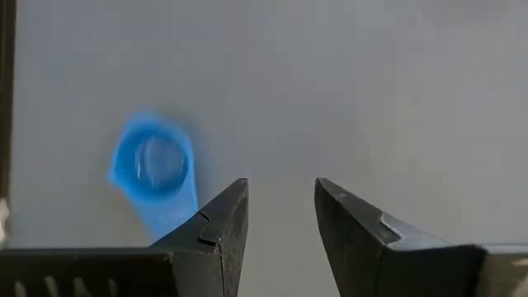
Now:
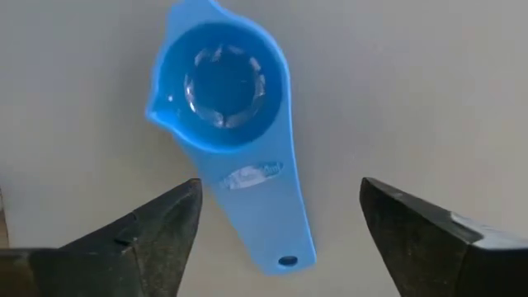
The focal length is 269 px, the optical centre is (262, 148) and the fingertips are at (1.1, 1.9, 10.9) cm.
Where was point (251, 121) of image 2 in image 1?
[170, 182]
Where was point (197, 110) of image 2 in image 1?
[141, 175]
